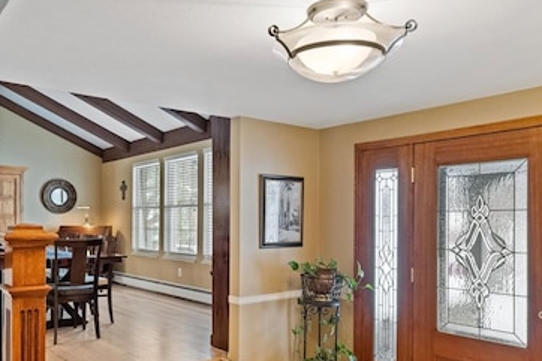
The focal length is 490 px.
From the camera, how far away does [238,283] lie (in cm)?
407

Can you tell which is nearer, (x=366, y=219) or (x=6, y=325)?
(x=6, y=325)

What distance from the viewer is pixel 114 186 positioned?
346 inches

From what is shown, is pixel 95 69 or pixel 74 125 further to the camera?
pixel 74 125

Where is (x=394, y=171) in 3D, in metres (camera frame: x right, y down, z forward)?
(0.99, -0.06, 4.18)

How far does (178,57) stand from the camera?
2.68m

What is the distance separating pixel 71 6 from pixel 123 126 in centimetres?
600

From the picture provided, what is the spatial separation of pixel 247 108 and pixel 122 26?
1.75 metres

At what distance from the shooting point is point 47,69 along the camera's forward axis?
111 inches

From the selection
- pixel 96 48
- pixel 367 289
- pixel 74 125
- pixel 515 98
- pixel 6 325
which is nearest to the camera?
pixel 6 325

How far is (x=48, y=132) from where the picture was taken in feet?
27.5

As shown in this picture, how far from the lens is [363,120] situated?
437cm

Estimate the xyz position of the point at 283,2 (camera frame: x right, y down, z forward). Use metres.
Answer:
(0.04, -0.71, 2.06)

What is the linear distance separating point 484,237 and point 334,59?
222 centimetres

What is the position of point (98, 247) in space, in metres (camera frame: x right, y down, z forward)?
(-1.78, 0.69, 4.79)

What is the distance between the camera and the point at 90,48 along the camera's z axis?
250 cm

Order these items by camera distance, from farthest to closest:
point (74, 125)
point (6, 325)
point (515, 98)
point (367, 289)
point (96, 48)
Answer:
point (74, 125) > point (367, 289) > point (515, 98) > point (96, 48) > point (6, 325)

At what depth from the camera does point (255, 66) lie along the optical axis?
113 inches

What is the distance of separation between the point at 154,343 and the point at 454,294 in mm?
2666

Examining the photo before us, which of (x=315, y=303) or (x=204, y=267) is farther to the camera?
(x=204, y=267)

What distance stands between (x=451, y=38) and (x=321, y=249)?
99.3 inches

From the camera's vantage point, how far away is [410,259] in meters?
4.00

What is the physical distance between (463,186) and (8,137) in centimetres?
719
